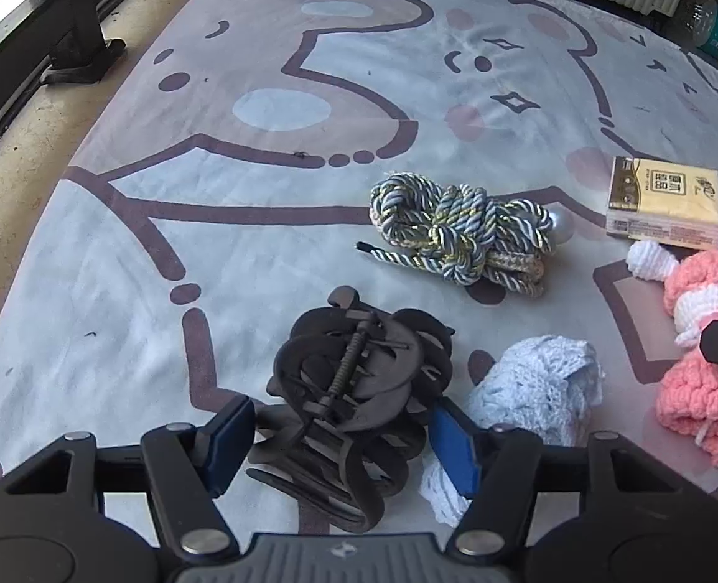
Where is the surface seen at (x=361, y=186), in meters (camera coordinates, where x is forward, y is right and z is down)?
(0.245, 0.001, -0.056)

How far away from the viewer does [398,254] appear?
0.704 feet

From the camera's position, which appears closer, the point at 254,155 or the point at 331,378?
the point at 331,378

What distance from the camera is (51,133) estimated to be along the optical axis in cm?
34.2

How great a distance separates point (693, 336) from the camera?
18.0 centimetres

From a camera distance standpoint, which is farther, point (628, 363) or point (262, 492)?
point (628, 363)

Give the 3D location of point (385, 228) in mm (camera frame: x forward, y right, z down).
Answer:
(196, 11, -27)

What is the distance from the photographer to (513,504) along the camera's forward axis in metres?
0.069

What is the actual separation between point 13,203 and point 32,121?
0.115 meters

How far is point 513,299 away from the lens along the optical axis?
0.706 ft

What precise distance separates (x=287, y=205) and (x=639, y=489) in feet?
0.670

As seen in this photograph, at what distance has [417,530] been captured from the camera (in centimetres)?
15.9

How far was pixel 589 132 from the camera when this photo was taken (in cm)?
29.5

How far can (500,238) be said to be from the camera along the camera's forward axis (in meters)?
0.202

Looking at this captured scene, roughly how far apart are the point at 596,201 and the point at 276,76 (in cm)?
22.9

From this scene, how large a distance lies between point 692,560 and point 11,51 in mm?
453

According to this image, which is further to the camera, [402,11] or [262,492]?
[402,11]

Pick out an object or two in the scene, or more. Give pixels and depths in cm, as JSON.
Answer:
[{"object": "cartoon-print sheet", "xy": [232, 168], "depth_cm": 24.9}]
